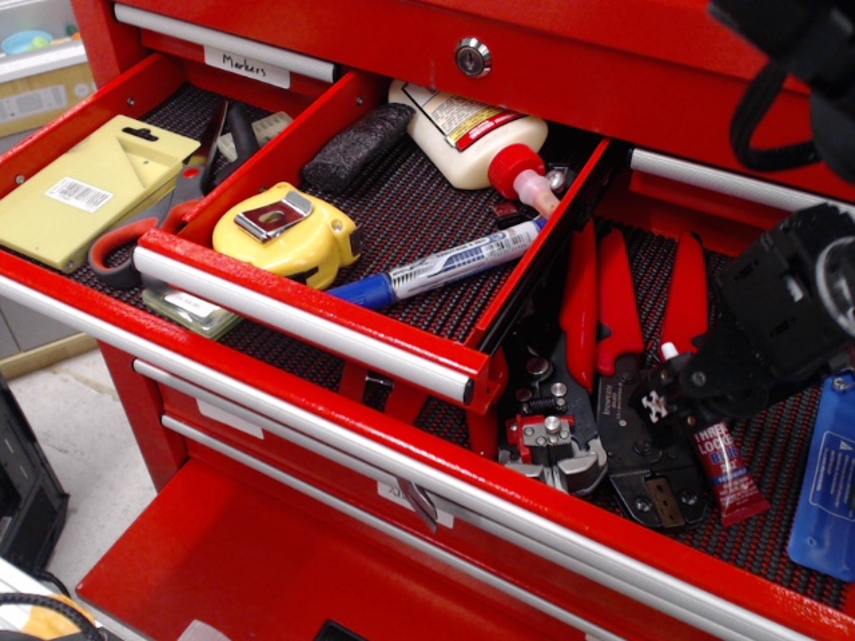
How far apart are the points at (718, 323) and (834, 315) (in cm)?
4.8
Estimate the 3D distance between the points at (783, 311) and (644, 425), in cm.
8.5
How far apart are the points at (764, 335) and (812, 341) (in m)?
0.021
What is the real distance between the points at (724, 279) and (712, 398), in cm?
4.5
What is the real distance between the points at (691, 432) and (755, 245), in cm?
7.4
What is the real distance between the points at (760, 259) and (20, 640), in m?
0.279
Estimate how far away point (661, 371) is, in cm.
31.5
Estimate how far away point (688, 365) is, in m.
0.292
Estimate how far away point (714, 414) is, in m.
0.304
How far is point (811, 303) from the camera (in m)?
0.275
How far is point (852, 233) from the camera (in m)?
0.282
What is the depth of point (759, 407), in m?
0.365
